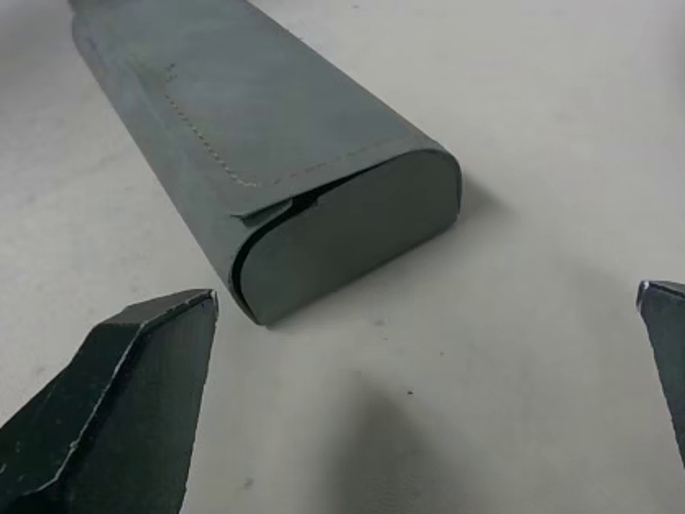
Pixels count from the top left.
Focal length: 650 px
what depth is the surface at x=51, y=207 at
The camera is 18.7cm from the surface at x=51, y=207.
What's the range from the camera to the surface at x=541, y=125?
The surface at x=541, y=125 sits about 17.5cm away.
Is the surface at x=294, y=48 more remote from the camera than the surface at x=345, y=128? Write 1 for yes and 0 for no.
1
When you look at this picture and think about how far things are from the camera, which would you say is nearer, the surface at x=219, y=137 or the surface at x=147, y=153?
The surface at x=219, y=137 is nearer the lens.
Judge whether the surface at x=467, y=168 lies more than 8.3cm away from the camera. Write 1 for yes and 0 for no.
1
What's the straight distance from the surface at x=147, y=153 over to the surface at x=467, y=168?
8.3cm or so.
